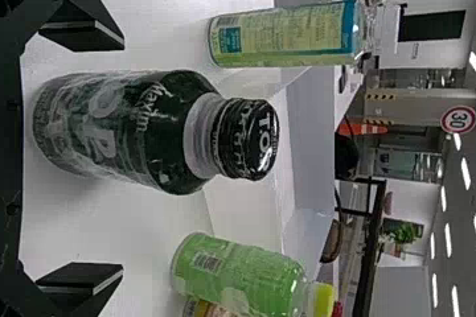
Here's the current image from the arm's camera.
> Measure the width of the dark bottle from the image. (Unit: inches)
approx. 2.1 in
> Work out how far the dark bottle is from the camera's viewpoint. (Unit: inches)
approx. 4.8 in
